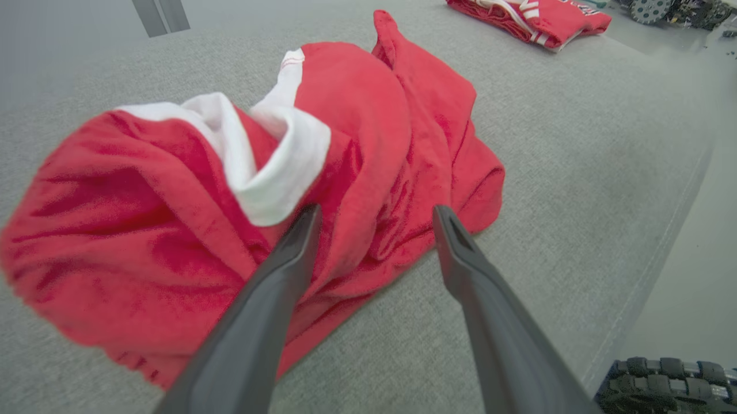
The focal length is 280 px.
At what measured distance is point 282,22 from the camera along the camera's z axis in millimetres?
311

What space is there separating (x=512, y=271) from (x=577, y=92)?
22.3 centimetres

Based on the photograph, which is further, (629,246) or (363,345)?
(629,246)

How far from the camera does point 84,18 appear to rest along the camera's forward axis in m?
0.45

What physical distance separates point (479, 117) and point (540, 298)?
138 millimetres

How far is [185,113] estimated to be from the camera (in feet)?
0.33

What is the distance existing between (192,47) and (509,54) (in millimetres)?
322

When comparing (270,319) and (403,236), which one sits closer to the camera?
(270,319)

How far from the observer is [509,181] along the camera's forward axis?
0.603 ft

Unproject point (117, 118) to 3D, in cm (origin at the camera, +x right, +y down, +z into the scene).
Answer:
(-8.5, -2.7, 9.2)

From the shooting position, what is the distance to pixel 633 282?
0.517 feet

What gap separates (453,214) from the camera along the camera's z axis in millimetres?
96

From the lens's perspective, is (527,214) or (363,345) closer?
(363,345)

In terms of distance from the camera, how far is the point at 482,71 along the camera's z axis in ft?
0.87

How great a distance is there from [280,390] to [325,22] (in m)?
0.34

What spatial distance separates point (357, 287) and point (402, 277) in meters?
0.03

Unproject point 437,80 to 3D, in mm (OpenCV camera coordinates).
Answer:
(45, -75, 181)

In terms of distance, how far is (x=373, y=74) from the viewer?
145mm

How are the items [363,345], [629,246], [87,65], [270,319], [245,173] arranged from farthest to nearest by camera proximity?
[87,65], [629,246], [363,345], [245,173], [270,319]

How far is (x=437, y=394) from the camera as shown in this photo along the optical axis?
11.4 centimetres

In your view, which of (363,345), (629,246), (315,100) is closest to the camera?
(363,345)

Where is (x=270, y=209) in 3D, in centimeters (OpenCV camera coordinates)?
(-3.1, 0.4, 9.0)

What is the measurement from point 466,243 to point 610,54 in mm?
427
